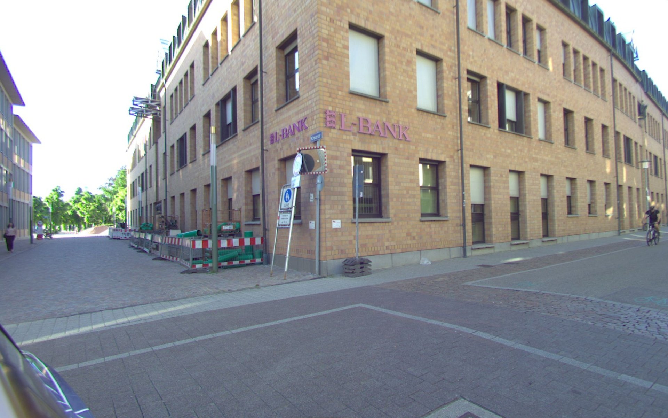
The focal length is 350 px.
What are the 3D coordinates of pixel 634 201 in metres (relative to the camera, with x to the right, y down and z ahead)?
(23.69, -0.51, 26.94)

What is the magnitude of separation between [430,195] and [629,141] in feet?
80.2

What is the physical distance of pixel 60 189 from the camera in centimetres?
6906

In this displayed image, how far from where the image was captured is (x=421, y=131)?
1204 centimetres

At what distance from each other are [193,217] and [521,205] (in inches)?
719

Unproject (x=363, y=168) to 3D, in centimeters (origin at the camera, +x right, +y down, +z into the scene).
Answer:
(97, -106, 957)

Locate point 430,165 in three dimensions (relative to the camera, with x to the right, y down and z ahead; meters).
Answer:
(3.88, -1.55, 13.27)

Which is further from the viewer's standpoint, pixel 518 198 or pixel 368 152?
pixel 518 198

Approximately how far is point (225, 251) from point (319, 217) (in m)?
4.33

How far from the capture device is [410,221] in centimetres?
1152

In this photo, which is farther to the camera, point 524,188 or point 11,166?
point 11,166

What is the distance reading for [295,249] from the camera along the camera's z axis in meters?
10.6

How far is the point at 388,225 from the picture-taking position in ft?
35.9

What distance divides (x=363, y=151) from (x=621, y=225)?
75.2ft

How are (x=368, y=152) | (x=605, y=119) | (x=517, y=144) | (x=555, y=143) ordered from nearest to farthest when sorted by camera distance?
(x=368, y=152), (x=517, y=144), (x=555, y=143), (x=605, y=119)

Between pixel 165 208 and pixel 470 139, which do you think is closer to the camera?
pixel 470 139

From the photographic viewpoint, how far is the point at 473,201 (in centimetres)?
1422

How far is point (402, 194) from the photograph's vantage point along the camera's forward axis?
11392 millimetres

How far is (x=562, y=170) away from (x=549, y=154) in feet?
5.59

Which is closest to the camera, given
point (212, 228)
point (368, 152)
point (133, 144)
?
point (368, 152)

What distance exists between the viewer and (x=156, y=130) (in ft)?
110

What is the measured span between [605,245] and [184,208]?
2375 centimetres

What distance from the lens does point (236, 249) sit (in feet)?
40.0
